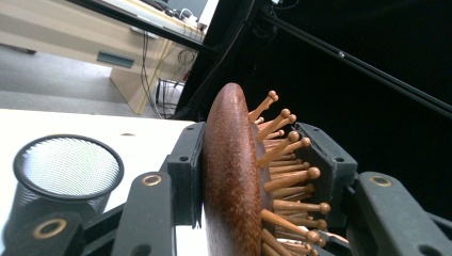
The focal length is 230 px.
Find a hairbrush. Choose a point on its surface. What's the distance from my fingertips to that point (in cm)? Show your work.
Where the fingertips would meet: at (246, 143), depth ≈ 11.4 cm
Hairbrush: at (229, 176), depth ≈ 7.2 cm
Ahead = object depth - fingertip depth = 7.2 - 11.4 = -4.2 cm
Right of the fingertips ≈ -0.9 cm
Down from the fingertips ≈ 0.8 cm
Straight-line distance = √(ahead² + right² + down²) = √((-4.2)² + (-0.9)² + 0.8²) = 4.4 cm
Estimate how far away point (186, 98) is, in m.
1.58
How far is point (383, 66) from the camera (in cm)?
101.3
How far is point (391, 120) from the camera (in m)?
1.00
